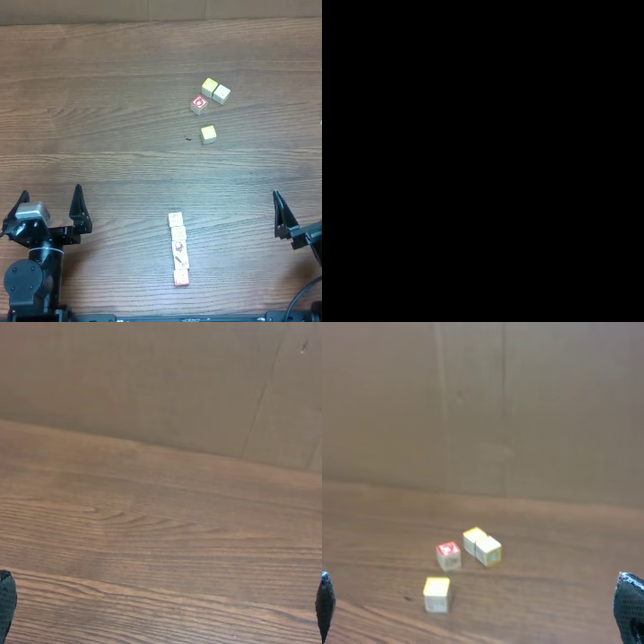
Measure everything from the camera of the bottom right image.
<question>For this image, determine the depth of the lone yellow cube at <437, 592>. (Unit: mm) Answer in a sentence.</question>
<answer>The depth is 367 mm.</answer>
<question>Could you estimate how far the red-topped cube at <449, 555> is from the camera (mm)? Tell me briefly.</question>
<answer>Maybe 442 mm.</answer>
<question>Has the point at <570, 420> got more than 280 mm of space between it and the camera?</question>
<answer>Yes</answer>
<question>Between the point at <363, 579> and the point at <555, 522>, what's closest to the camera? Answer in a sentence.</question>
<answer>The point at <363, 579> sits closer.</answer>
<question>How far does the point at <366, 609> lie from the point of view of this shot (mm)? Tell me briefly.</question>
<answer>Depth: 383 mm.</answer>
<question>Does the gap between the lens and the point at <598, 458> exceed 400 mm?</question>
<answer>Yes</answer>
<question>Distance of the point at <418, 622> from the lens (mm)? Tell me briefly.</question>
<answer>362 mm.</answer>
